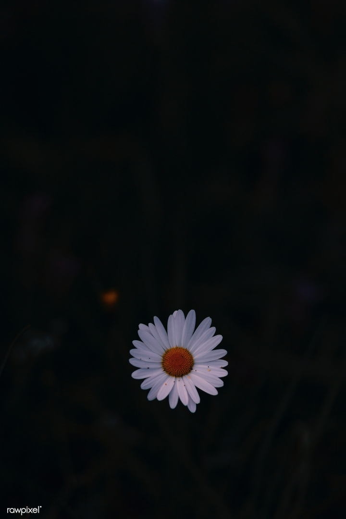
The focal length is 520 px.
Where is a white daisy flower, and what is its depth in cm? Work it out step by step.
Position in the image: (178, 359)
Opposite edges: (138, 333), (223, 384)
Size in pixels = √((223 - 138)² + (384 - 333)²) = 99 px
True size ≈ 5.0 cm
Distance from the camera = focal length × true size / size in pixels = 520 × 5.0 / 99 = 26.3 cm
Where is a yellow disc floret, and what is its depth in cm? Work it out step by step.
Position in the image: (177, 362)
Opposite edges: (162, 361), (193, 362)
Size in pixels = √((193 - 162)² + (362 - 361)²) = 31 px
True size ≈ 1.5 cm
Distance from the camera = focal length × true size / size in pixels = 520 × 1.5 / 31 = 25.2 cm
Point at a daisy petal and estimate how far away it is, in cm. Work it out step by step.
Position in the image: (188, 328)
Opposite edges: (183, 347), (193, 310)
Size in pixels = √((193 - 183)² + (347 - 310)²) = 38 px
True size ≈ 2.0 cm
Distance from the camera = focal length × true size / size in pixels = 520 × 2.0 / 38 = 27.4 cm
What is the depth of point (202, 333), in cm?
26.7
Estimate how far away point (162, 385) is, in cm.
25.5
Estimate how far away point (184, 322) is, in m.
0.267
